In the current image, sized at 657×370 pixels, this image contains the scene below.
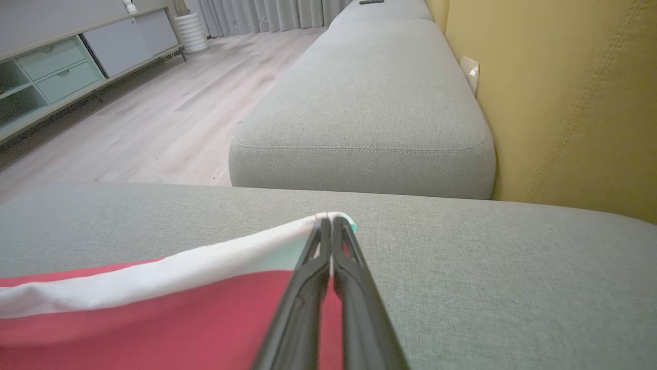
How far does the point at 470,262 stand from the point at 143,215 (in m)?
0.405

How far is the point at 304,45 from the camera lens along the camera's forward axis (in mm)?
2500

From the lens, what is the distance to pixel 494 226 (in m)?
0.276

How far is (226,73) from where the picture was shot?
2153 mm

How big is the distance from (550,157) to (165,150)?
1.502 metres

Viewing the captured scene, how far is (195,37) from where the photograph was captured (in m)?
2.803

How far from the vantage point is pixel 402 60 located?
717mm

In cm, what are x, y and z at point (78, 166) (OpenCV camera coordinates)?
(-133.0, -20.9, 129.2)

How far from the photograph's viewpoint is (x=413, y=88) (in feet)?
1.913

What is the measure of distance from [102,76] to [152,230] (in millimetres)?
2401

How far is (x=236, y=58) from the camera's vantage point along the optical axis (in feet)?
8.137

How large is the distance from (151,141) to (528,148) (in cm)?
165.5

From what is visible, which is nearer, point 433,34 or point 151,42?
point 433,34

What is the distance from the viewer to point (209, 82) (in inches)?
79.22

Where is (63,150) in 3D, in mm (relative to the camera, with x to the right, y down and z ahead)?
(-1604, -331, 1454)

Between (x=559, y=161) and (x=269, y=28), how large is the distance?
3886 mm

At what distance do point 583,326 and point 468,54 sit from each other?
2.632 ft

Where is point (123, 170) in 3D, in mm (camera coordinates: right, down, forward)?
(-994, -171, 1198)

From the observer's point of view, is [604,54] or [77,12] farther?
[77,12]

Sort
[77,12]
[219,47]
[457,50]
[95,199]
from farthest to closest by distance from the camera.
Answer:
[219,47] > [77,12] > [457,50] > [95,199]

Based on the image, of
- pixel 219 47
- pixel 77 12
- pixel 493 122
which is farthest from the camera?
pixel 219 47

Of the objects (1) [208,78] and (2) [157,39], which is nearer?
(1) [208,78]

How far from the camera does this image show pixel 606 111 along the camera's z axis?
0.964ft
